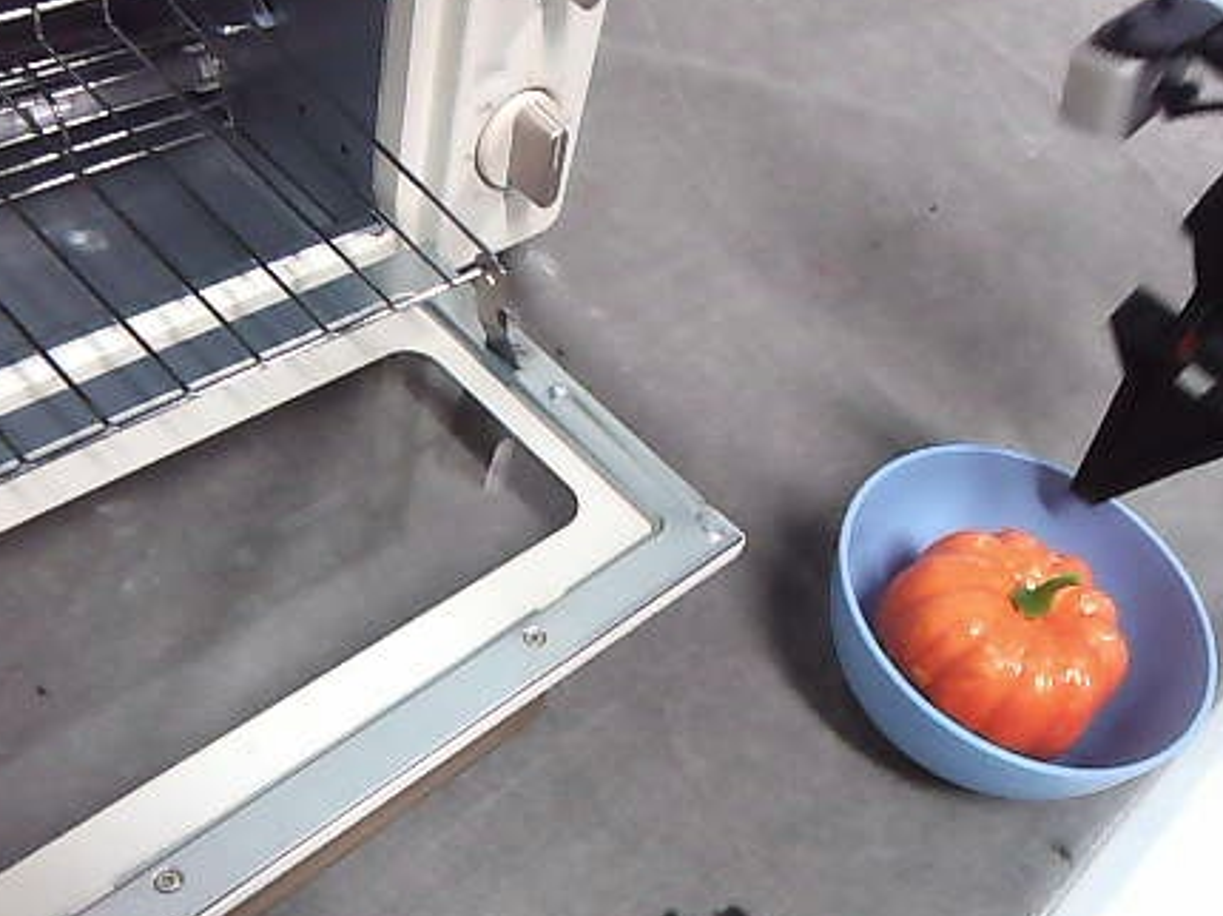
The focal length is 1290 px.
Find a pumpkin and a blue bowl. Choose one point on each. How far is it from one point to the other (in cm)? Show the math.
Pumpkin: pixel (1005, 635), depth ≈ 43.7 cm
Blue bowl: pixel (897, 544), depth ≈ 47.6 cm
Offset across the image ≈ 4.6 cm
Depth offset = 47.6 − 43.7 = 3.9 cm
Total distance = √(offset across the image² + depth offset²) = √(4.6² + 3.9²) = 6.0 cm
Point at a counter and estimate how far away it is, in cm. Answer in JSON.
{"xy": [712, 214], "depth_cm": 59.4}
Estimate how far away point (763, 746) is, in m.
0.442
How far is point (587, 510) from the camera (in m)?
0.436
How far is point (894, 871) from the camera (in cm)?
42.8
